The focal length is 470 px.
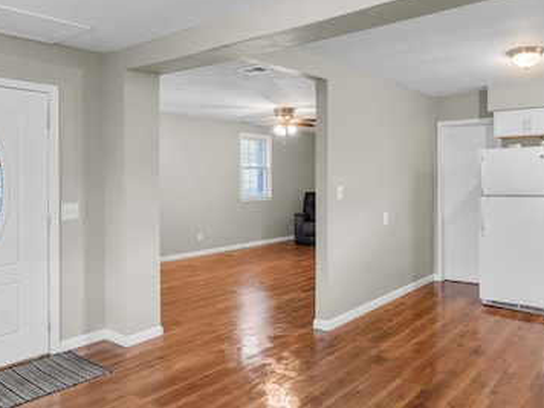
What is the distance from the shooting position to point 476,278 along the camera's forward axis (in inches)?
214

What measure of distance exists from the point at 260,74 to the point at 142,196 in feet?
5.59

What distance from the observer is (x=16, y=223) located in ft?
12.3

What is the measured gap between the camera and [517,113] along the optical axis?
4653 mm

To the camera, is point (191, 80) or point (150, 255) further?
point (191, 80)

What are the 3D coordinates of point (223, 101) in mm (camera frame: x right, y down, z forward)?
(-624, -1424, 6643)

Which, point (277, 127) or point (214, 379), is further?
point (277, 127)

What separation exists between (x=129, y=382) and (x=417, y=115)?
13.1 ft

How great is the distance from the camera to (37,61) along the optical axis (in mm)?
3802

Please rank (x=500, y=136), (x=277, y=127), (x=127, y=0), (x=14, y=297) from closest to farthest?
(x=127, y=0)
(x=14, y=297)
(x=500, y=136)
(x=277, y=127)

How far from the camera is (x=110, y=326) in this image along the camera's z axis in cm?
423

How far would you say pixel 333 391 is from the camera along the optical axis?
3006mm

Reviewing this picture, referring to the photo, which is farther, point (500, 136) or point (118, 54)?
point (500, 136)

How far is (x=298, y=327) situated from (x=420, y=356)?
1.21m

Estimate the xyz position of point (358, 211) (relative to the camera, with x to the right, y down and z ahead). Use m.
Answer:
(0.85, 0.07, 4.48)

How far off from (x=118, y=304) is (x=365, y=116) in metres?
2.77

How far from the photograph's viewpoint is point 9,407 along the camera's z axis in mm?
3144

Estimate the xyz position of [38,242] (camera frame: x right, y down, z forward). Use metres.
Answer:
(-1.71, 0.28, 3.88)

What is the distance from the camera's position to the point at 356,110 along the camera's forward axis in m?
4.43

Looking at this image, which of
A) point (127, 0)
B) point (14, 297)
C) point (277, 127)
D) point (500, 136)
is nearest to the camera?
point (127, 0)

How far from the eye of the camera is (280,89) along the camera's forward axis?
560 centimetres

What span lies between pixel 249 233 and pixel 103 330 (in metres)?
5.17

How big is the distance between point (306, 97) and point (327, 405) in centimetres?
416
